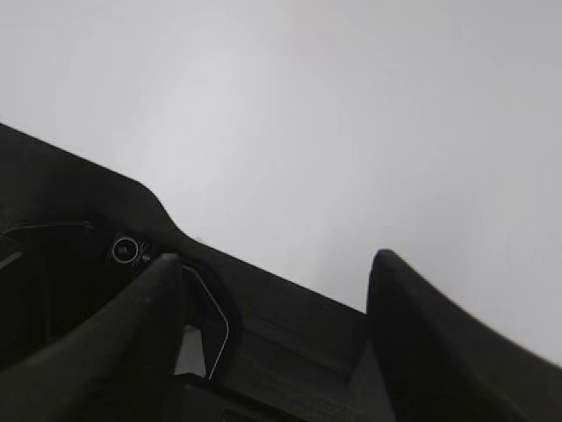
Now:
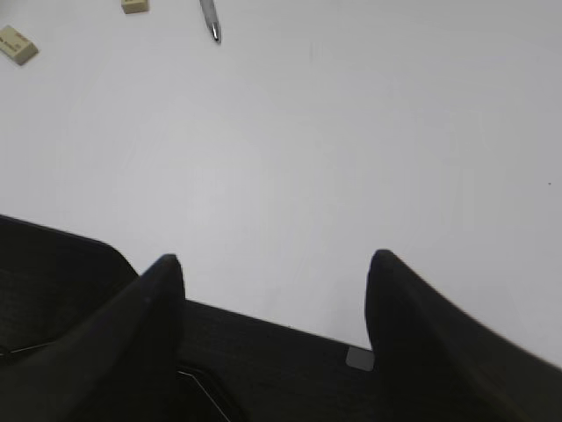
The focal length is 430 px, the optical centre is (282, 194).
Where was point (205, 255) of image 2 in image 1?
[236, 210]
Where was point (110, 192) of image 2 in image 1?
[149, 134]
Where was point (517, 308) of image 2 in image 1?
[514, 300]
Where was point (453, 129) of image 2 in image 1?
[497, 117]
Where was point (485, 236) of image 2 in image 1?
[501, 231]
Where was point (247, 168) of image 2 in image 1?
[285, 128]
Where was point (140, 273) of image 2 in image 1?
[173, 219]
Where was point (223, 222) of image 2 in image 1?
[256, 181]
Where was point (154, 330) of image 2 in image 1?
on the gripper
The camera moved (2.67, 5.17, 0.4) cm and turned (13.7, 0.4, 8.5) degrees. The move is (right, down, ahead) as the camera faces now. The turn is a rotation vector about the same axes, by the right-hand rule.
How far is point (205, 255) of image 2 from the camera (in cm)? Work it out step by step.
Same point in image 1: (236, 210)
Lens distortion: small
Corrected for the turn = (236, 210) rotated by (-13.7, -0.4, -8.5) degrees = (242, 323)
Parallax in y = 323 - 255 = 68 px
Pixels from centre = 323 - 194 = 129 px
Depth = (focal length · move down - pixels from centre · move ahead) / parallax = (430 · 5.17 - 129 · 0.4) / 68 = (2223.1 - 51.6) / 68 = 2171.5 / 68 = 31.9 cm
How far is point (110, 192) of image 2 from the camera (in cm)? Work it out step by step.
Same point in image 1: (149, 134)
Lens distortion: small
Corrected for the turn = (149, 134) rotated by (-13.7, -0.4, -8.5) degrees = (146, 258)
Parallax in y = 258 - 192 = 66 px
Pixels from centre = 258 - 194 = 64 px
Depth = (focal length · move down - pixels from centre · move ahead) / parallax = (430 · 5.17 - 64 · 0.4) / 66 = (2223.1 - 25.6) / 66 = 2197.5 / 66 = 33.3 cm
